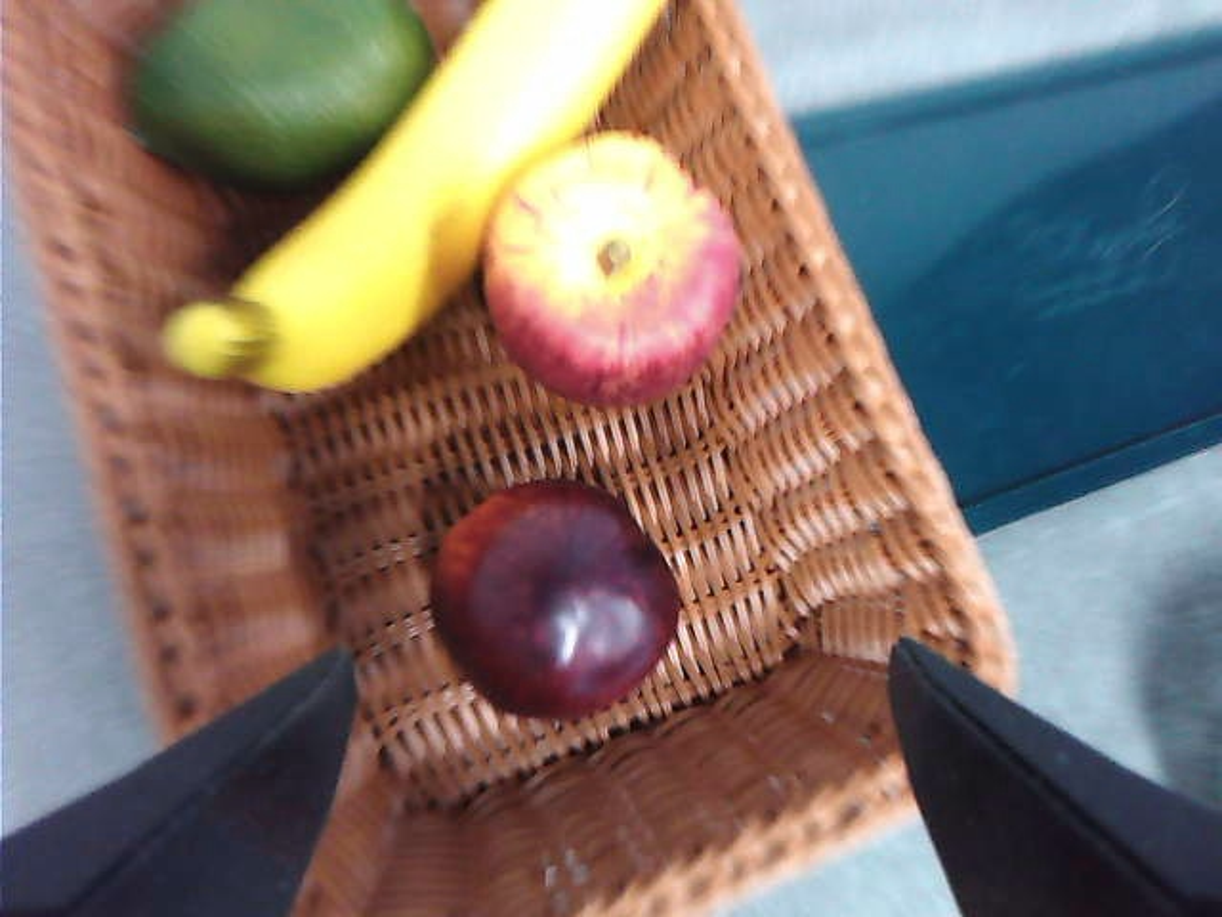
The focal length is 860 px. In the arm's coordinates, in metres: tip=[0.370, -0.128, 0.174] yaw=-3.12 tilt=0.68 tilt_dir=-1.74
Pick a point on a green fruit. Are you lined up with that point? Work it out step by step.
Green fruit: at (277, 81)
Where the gripper would land, going straight down: (580, 692)
Gap right in the image ≈ -0.082 m
Gap up in the image ≈ 0.158 m
Image right, in the arm's axes = (cos(yaw), sin(yaw)) = (cos(-3.12), sin(-3.12)) = (-1.000, -0.022)
Image up, in the arm's axes = (-sin(yaw), cos(yaw)) = (0.022, -1.000)
Move = gap right × image right + gap up × image up = -0.082 × (-1.000, -0.022) + 0.158 × (0.022, -1.000) = (0.085, -0.156) m
Goal = tip + move = (0.370, -0.128) + (0.085, -0.156) = (0.455, -0.284) m
Length of the move = √(0.085² + (-0.156)²) = 0.178 m
Lined up (within 0.02 m)? 0.178 ≥ 0.02, so no
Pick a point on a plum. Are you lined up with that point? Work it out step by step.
Plum: at (556, 598)
Where the gripper would land, going straight down: (580, 692)
Gap right in the image ≈ -0.006 m
Gap up in the image ≈ 0.021 m
Image right, in the arm's axes = (cos(yaw), sin(yaw)) = (cos(-3.12), sin(-3.12)) = (-1.000, -0.022)
Image up, in the arm's axes = (-sin(yaw), cos(yaw)) = (0.022, -1.000)
Move = gap right × image right + gap up × image up = -0.006 × (-1.000, -0.022) + 0.021 × (0.022, -1.000) = (0.006, -0.021) m
Goal = tip + move = (0.370, -0.128) + (0.006, -0.021) = (0.376, -0.149) m
Length of the move = √(0.006² + (-0.021)²) = 0.022 m
Lined up (within 0.02 m)? 0.022 ≥ 0.02, so no
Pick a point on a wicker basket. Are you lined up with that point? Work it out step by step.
Wicker basket: at (841, 440)
Where the gripper would land, going straight down: (580, 692)
Gap right in the image ≈ 0.076 m
Gap up in the image ≈ 0.070 m
Image right, in the arm's axes = (cos(yaw), sin(yaw)) = (cos(-3.12), sin(-3.12)) = (-1.000, -0.022)
Image up, in the arm's axes = (-sin(yaw), cos(yaw)) = (0.022, -1.000)
Move = gap right × image right + gap up × image up = 0.076 × (-1.000, -0.022) + 0.070 × (0.022, -1.000) = (-0.074, -0.072) m
Goal = tip + move = (0.370, -0.128) + (-0.074, -0.072) = (0.296, -0.200) m
Length of the move = √((-0.074)² + (-0.072)²) = 0.103 m
Lined up (within 0.02 m)? 0.103 ≥ 0.02, so no
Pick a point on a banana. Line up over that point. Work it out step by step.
Banana: at (411, 201)
Where the gripper would land, going straight down: (580, 692)
Gap right in the image ≈ -0.046 m
Gap up in the image ≈ 0.128 m
Image right, in the arm's axes = (cos(yaw), sin(yaw)) = (cos(-3.12), sin(-3.12)) = (-1.000, -0.022)
Image up, in the arm's axes = (-sin(yaw), cos(yaw)) = (0.022, -1.000)
Move = gap right × image right + gap up × image up = -0.046 × (-1.000, -0.022) + 0.128 × (0.022, -1.000) = (0.049, -0.127) m
Goal = tip + move = (0.370, -0.128) + (0.049, -0.127) = (0.419, -0.255) m
Length of the move = √(0.049² + (-0.127)²) = 0.136 m
Already lined up (within 0.02 m)? 0.136 ≥ 0.02, so no
